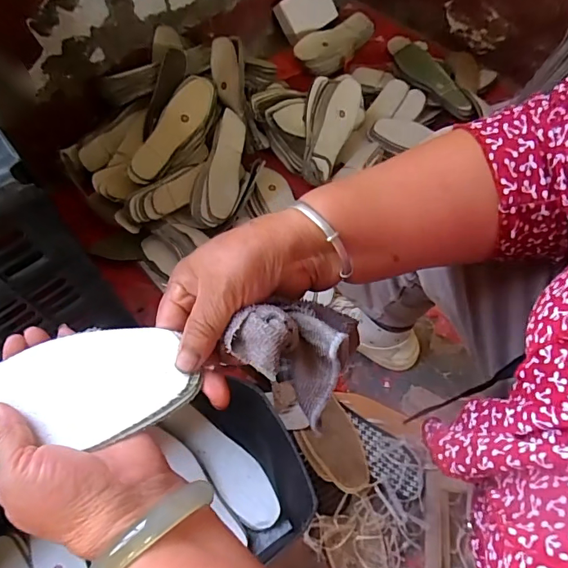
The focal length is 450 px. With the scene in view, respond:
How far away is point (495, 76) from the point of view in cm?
111.9

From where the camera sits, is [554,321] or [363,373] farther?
[363,373]

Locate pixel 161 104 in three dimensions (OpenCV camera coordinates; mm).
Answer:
(-265, -387, 953)

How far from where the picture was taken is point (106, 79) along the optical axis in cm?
88.5

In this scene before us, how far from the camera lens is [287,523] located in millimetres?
671

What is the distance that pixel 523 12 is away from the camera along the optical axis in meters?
1.021

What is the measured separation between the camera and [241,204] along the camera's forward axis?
90.6 cm

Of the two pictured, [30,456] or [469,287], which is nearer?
[30,456]

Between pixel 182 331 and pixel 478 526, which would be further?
pixel 478 526

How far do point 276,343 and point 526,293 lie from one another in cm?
24.6

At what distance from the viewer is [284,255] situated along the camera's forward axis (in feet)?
0.908

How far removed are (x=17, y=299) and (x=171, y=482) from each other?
353mm

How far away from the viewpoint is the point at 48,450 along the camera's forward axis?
23.4 cm

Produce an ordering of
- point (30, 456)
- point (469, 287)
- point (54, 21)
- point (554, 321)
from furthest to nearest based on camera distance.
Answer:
point (54, 21), point (469, 287), point (554, 321), point (30, 456)

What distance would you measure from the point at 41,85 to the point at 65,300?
0.510 m

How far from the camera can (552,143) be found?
0.302m

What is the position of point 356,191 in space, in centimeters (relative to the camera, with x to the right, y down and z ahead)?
(4.5, -5.9, 29.1)

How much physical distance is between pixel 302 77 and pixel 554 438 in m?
1.128

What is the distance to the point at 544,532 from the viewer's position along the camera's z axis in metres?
0.212

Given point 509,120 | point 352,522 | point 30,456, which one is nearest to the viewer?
point 30,456

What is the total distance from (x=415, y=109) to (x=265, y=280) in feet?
2.903

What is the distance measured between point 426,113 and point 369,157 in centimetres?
19.9

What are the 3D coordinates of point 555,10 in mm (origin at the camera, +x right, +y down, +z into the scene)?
(551, -559, 964)
